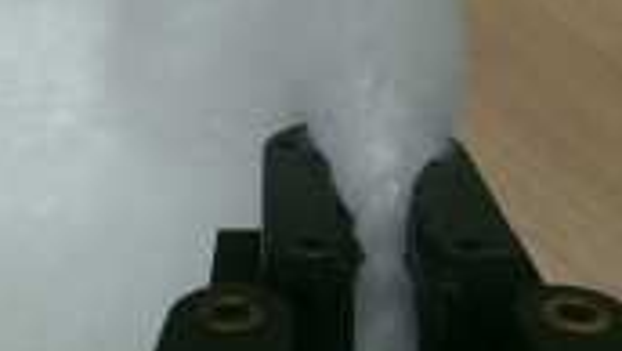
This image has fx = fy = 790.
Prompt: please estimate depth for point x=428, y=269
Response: Around 8.5cm

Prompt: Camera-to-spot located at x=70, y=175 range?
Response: Around 17.2cm

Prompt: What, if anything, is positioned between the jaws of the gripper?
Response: Fluffy white material

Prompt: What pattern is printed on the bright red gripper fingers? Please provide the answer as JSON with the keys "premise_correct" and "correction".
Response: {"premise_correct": false, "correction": "The gripper fingers are black, not bright red."}

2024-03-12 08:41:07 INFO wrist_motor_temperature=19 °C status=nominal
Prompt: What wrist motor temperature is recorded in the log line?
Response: 19 °C

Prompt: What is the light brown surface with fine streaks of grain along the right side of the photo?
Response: It is a wooden or wood-effect surface.

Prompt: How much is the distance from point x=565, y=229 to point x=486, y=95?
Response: Around 3.7cm

